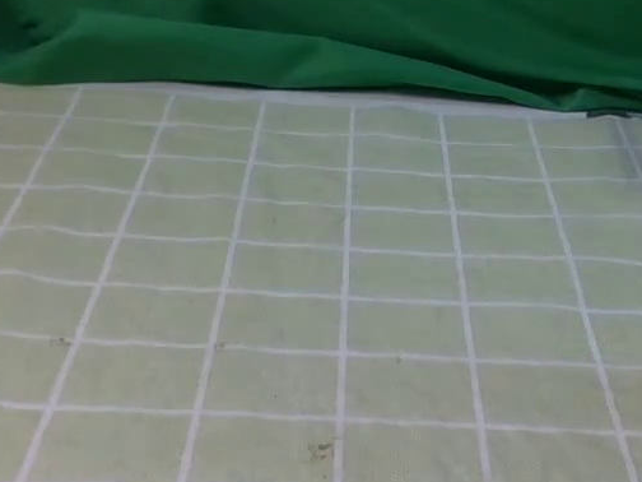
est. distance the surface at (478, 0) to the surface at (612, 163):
12 cm
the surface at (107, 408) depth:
38 cm
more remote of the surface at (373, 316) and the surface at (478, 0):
The surface at (478, 0)
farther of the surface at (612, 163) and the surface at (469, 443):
The surface at (612, 163)
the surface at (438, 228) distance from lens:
50 cm
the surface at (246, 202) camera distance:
52 cm
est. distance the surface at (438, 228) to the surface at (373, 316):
8 cm
